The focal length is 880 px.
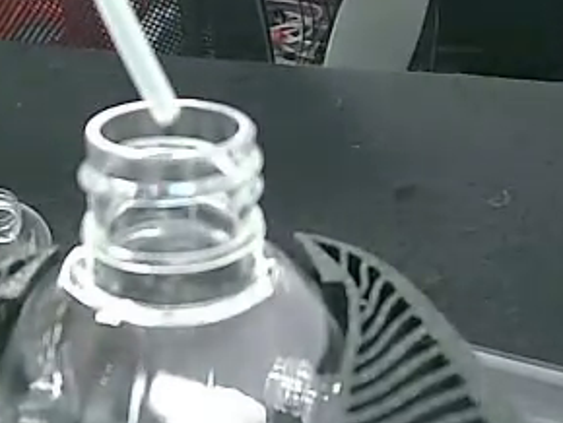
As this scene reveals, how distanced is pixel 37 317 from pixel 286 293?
31 mm

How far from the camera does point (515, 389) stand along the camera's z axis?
0.277 meters

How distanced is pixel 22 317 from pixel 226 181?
3.4cm

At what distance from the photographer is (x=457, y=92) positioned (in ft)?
1.301

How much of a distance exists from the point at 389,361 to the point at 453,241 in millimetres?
230

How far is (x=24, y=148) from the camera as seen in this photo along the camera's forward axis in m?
0.394

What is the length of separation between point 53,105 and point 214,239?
337 mm

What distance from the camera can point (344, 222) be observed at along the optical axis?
33.9 centimetres

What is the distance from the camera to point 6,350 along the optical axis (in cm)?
10.9

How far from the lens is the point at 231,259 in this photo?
0.104 metres

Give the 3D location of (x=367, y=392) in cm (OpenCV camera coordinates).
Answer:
(0.9, 2.0, 10.1)

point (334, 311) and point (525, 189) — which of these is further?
point (525, 189)

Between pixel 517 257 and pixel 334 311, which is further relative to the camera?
pixel 517 257

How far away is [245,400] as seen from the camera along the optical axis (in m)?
0.106

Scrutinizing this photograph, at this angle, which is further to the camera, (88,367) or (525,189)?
(525,189)

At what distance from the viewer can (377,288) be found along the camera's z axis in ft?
0.373

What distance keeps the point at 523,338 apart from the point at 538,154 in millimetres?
96

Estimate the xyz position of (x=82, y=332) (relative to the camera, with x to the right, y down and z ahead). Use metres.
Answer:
(-0.024, 0.014, 0.106)

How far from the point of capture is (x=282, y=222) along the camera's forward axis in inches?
13.43

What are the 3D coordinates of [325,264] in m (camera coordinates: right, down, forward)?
(0.006, 0.007, 0.118)
